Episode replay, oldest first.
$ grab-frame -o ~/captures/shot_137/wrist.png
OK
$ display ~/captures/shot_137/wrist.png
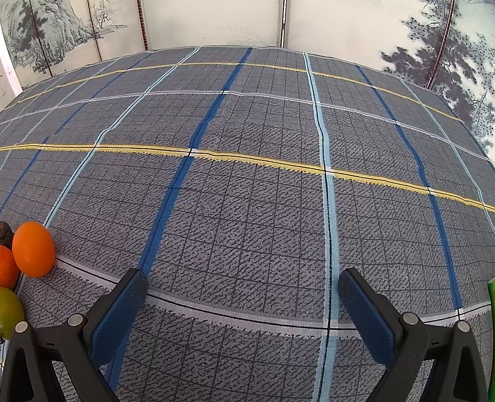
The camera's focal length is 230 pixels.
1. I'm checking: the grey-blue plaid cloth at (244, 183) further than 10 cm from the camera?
yes
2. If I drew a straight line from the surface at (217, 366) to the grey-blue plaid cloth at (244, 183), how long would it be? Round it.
About 11 cm.
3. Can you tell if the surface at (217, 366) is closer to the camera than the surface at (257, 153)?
yes
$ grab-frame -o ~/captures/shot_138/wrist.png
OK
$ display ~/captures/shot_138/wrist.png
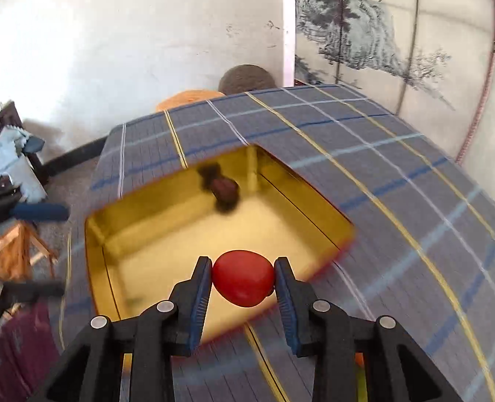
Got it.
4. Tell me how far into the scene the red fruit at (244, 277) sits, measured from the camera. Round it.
Roughly 11 cm from the viewpoint.
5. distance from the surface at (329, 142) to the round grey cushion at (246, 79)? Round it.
140 cm
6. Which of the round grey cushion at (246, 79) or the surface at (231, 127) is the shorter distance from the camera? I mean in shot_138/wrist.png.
That's the surface at (231, 127).
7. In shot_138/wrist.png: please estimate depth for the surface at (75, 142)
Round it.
136 cm.
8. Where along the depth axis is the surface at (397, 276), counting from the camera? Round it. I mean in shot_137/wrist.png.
Looks like 11 cm.
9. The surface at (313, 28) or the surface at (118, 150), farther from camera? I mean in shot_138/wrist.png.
The surface at (313, 28), it's more distant.
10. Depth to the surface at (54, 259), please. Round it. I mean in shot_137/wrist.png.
It's about 10 cm away.
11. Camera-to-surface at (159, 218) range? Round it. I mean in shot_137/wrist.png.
Close to 13 cm.
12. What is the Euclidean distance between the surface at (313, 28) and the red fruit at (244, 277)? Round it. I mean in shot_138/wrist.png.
Around 167 cm, point to point.
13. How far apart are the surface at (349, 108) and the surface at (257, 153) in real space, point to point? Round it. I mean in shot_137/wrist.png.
Somewhere around 14 cm.
